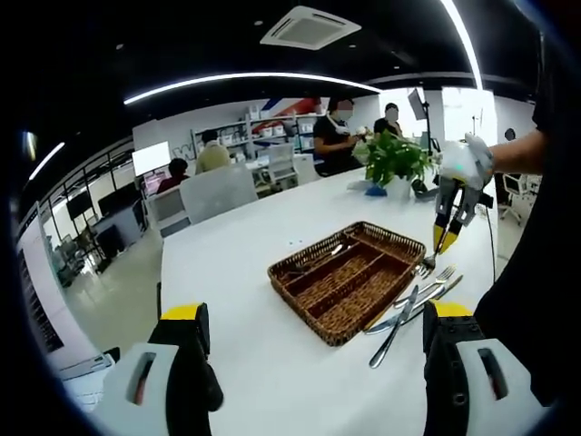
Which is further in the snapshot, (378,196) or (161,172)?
(161,172)

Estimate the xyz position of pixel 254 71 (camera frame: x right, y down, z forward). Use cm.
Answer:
(-113.1, -324.1, 300.4)

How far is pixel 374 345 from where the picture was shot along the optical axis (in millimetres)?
281

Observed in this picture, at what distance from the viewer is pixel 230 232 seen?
2.556 ft

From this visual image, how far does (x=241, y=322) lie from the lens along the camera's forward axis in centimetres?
36.2

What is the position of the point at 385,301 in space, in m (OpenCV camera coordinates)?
(0.158, 0.157, 0.345)

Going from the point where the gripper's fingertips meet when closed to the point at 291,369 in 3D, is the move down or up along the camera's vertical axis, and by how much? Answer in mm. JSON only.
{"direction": "down", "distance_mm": 201}

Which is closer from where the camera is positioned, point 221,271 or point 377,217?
point 221,271

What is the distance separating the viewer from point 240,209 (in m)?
1.051

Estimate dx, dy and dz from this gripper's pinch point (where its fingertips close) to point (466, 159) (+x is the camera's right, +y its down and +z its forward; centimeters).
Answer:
(21.5, -13.6, 5.6)

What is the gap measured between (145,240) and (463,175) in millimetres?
4581

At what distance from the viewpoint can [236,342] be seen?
314mm

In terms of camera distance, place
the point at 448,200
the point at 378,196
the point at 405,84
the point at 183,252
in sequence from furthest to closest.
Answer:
the point at 405,84
the point at 378,196
the point at 183,252
the point at 448,200

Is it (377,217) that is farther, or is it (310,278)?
(377,217)

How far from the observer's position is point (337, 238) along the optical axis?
574mm

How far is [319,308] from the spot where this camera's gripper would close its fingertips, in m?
0.268

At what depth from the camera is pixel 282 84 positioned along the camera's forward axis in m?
4.377

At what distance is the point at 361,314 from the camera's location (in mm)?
306

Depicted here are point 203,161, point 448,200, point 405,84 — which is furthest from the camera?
point 405,84

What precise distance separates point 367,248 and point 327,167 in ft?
4.892

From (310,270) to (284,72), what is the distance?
457.5 cm

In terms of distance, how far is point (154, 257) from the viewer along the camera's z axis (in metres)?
2.290

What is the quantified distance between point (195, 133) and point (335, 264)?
5.497 meters

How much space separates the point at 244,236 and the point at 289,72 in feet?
14.648

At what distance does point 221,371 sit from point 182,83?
4.241m

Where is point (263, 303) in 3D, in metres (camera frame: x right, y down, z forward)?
(-0.103, 0.187, 0.413)

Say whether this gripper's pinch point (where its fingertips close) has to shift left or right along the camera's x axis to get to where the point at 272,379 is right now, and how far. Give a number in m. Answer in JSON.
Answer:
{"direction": "left", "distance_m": 0.057}
